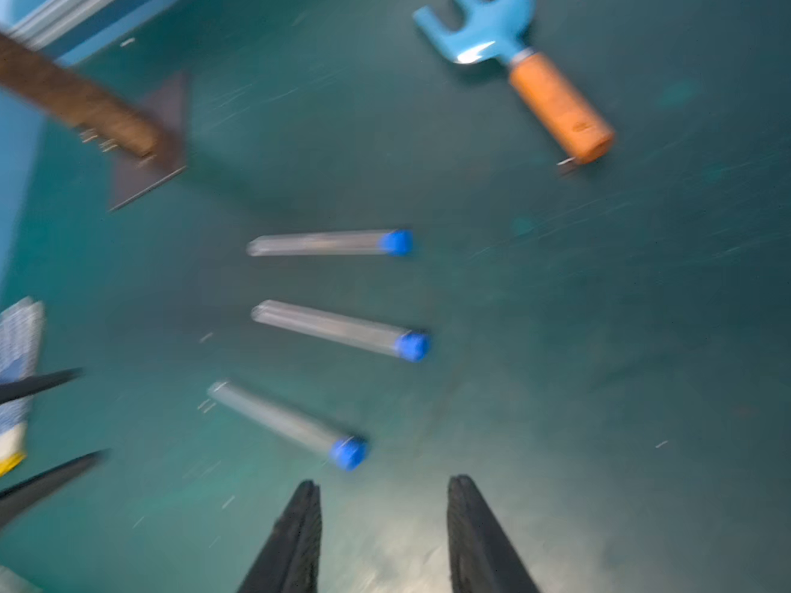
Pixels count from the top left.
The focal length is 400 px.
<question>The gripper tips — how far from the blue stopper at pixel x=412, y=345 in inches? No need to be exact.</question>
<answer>8 inches</answer>
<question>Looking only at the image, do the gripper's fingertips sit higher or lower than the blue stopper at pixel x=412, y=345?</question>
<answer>lower</answer>
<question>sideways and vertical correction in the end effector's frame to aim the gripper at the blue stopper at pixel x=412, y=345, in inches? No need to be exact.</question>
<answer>right: 1 inch; down: 3 inches</answer>
